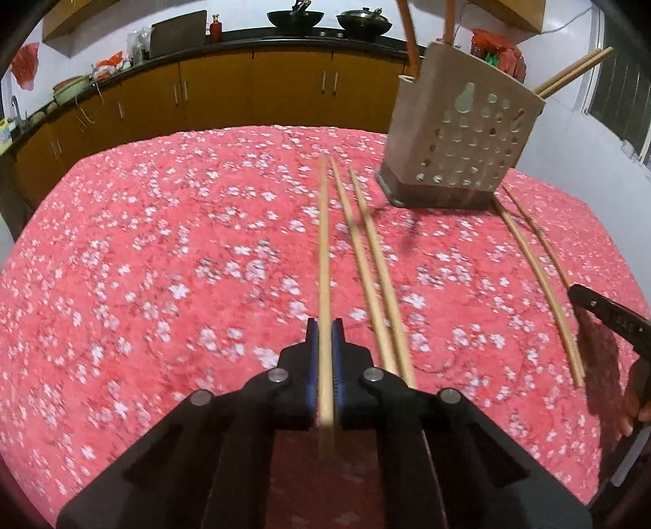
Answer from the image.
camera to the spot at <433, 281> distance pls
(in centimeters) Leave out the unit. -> 15.9
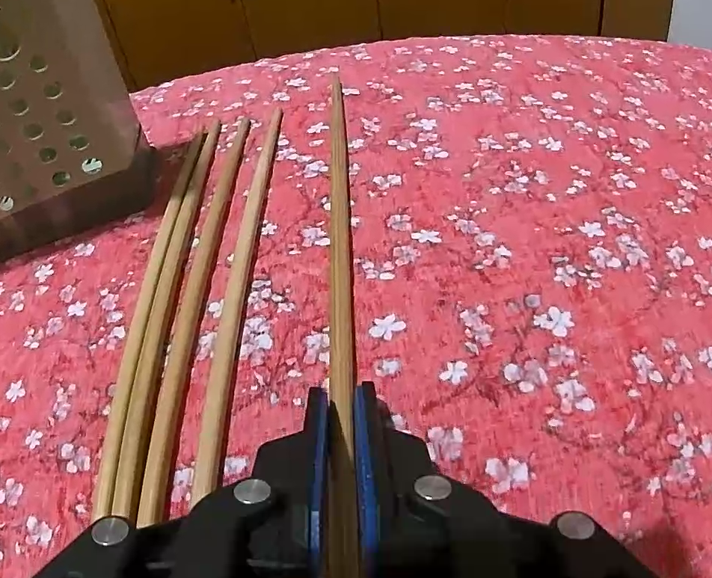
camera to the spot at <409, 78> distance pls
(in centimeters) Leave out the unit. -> 26.3
